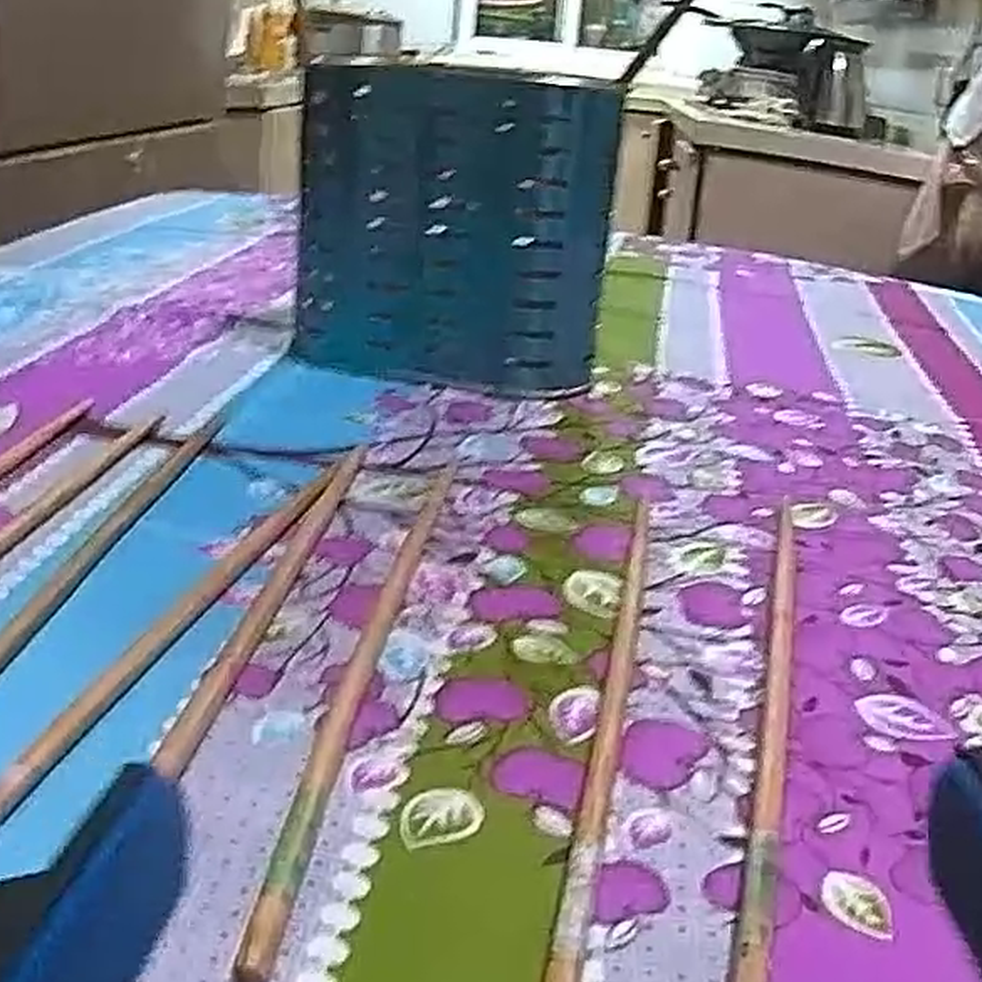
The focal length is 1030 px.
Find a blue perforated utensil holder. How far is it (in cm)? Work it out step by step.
Pixel: (454, 195)
Opposite edges: (300, 210), (607, 243)
Span in pixels = √((607 - 300)² + (243 - 210)²) = 309 px
Actual span ≈ 14.0 cm
Distance = focal length × actual span / span in pixels = 1030 × 14.0 / 309 = 46.7 cm
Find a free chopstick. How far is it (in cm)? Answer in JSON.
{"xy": [128, 512], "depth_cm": 31.7}
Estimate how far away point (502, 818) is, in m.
0.219
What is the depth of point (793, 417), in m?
0.475
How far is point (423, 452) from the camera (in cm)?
39.4
